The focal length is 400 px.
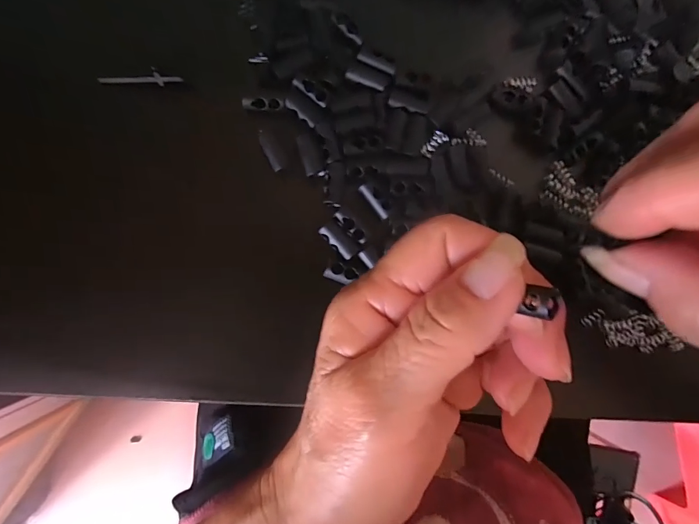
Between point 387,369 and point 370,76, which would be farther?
point 370,76

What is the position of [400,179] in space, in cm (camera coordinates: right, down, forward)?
(2.3, -3.6, 17.6)

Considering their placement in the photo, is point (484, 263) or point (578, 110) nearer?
point (484, 263)

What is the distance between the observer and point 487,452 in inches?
12.23

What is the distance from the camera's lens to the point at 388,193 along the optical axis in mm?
176

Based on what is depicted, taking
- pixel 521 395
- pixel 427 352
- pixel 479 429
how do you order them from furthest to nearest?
pixel 479 429
pixel 521 395
pixel 427 352

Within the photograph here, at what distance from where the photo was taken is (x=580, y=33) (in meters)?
0.187

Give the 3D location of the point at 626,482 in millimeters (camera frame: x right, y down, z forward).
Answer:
(439, 349, 633)

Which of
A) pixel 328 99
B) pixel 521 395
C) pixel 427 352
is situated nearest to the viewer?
pixel 427 352

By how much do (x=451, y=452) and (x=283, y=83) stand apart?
27.0 cm

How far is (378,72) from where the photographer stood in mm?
177

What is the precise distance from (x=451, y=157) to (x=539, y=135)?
0.142 feet

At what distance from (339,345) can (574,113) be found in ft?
0.505

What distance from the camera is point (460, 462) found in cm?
28.8

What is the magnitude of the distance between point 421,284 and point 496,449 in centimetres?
26.1

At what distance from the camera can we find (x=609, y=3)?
0.186 metres

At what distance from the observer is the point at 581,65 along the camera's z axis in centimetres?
18.6

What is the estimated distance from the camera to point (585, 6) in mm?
189

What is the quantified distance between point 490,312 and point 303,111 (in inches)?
4.61

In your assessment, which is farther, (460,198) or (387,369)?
(460,198)

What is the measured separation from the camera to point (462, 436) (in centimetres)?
31.8

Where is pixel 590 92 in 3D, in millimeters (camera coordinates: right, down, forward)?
(111, -78, 185)

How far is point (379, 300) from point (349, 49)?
0.386 ft
